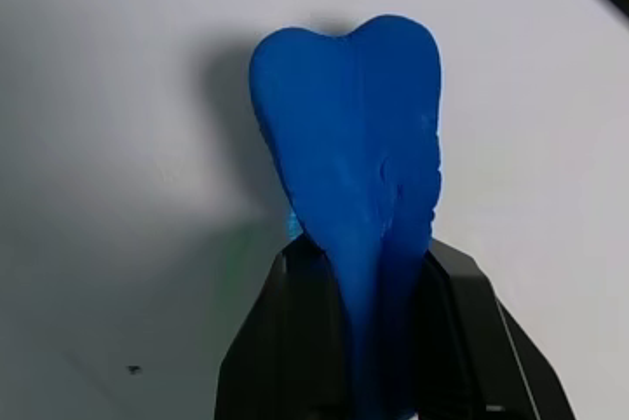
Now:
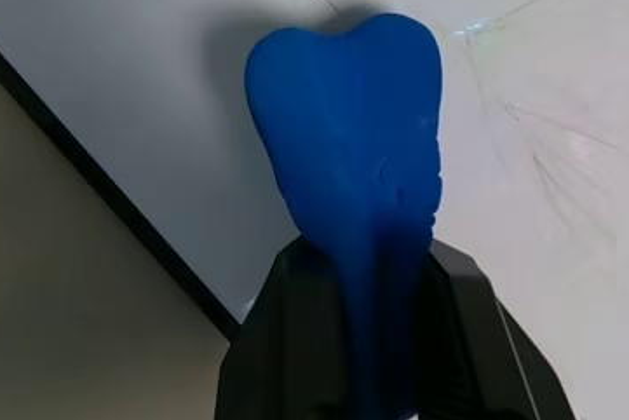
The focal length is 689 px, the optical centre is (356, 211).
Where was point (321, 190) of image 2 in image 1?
moved
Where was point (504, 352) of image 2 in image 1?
on the gripper
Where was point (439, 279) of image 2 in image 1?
on the gripper
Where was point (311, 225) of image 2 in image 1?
on the gripper
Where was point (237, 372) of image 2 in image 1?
on the gripper
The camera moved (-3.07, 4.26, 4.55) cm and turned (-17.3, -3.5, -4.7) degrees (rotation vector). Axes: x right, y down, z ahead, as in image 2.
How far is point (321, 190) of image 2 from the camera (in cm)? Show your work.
Match in image 1: it moved, so can't triangulate
Estimated depth ≈ 11.5 cm
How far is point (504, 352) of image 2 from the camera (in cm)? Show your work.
Match in image 1: it moves with the camera, so can't triangulate
Estimated depth ≈ 9.8 cm
